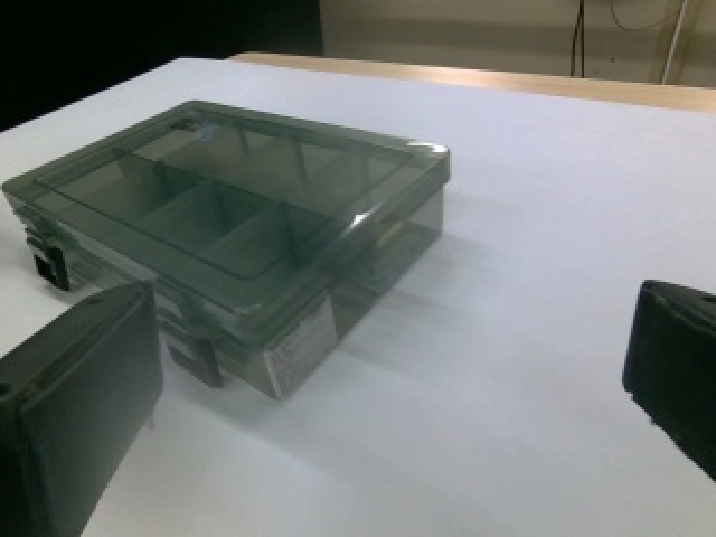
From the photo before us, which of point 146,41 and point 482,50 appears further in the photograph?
point 482,50

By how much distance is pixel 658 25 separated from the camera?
3.987 ft

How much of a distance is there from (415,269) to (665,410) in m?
0.149

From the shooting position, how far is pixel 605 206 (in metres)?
0.251

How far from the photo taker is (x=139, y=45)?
0.947 meters

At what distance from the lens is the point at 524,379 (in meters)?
0.176

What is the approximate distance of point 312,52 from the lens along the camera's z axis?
1.376 metres

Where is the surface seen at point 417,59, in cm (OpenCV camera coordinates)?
(19.0, -67.3, 156.4)

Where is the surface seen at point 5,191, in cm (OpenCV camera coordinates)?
(-18.3, -4.0, 24.7)

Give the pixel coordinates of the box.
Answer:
[231,224]

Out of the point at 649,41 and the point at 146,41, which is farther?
the point at 649,41

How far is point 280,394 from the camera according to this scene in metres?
0.175

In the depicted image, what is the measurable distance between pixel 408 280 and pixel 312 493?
0.104m

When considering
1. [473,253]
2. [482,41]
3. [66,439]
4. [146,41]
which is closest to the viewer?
[66,439]

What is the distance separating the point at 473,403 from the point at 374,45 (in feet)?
5.386

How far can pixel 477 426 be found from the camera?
16.4cm

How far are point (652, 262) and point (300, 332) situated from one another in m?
0.158

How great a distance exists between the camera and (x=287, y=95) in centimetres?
44.2
